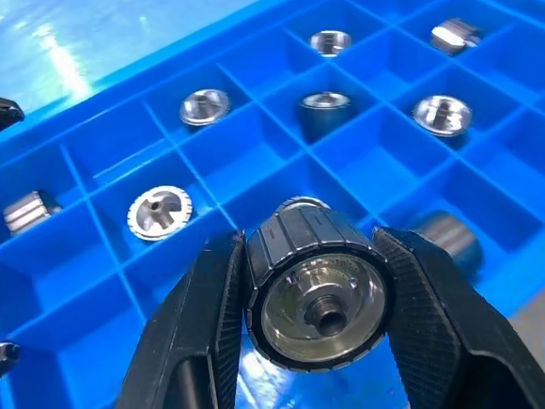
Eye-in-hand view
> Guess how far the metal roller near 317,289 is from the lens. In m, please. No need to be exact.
About 0.08 m.
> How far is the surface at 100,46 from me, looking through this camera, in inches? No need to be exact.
Roughly 12 in.
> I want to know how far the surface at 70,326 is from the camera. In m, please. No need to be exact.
0.16 m or so.
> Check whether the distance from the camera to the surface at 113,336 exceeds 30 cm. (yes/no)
No.
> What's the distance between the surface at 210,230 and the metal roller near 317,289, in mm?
My estimate is 106 mm.
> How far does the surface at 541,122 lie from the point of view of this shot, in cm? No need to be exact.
Around 18 cm.
